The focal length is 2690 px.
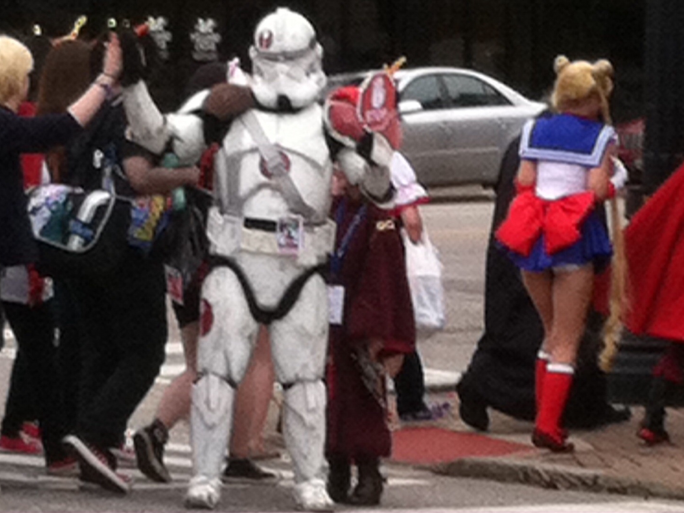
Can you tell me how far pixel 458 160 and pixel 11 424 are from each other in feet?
59.4

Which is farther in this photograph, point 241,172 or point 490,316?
point 490,316

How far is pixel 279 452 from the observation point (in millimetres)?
11813

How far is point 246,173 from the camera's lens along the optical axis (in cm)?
988

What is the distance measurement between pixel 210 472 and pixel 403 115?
18.6 metres

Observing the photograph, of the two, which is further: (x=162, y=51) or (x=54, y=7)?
(x=54, y=7)

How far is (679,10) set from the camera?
12794mm

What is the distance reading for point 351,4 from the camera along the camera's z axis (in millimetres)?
40969

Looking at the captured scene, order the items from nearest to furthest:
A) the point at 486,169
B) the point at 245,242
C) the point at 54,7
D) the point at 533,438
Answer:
the point at 245,242, the point at 533,438, the point at 486,169, the point at 54,7

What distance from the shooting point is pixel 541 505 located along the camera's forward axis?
10.2m

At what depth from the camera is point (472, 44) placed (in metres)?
41.4

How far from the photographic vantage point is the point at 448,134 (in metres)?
29.3

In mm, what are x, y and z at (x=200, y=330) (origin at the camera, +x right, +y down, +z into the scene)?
(-533, 277, 10142)

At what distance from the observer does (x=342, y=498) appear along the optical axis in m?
10.3

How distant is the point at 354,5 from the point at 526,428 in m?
28.9

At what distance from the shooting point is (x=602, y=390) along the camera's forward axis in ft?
40.6

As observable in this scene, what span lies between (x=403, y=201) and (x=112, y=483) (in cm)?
236

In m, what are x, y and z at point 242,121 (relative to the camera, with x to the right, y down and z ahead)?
(-0.37, -0.50, 9.91)

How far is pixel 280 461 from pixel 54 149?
1.84 meters

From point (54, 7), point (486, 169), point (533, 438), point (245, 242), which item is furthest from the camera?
point (54, 7)

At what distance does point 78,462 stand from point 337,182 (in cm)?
149

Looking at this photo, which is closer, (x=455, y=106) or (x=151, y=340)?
(x=151, y=340)

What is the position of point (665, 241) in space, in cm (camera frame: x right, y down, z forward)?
(139, -7, 1156)
